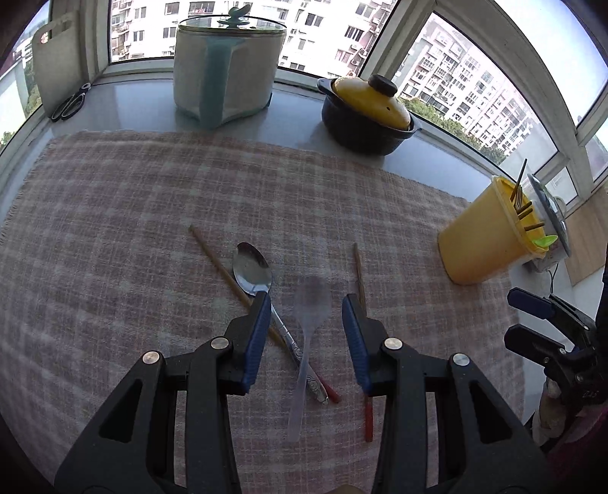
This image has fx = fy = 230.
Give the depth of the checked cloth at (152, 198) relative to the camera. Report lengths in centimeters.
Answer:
21.8
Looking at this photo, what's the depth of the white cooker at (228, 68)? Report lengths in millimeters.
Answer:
206
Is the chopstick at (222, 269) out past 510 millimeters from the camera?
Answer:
no
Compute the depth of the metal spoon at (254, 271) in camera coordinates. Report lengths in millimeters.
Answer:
214
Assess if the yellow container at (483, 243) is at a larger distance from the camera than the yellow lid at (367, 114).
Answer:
no
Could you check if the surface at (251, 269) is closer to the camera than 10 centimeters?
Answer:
no
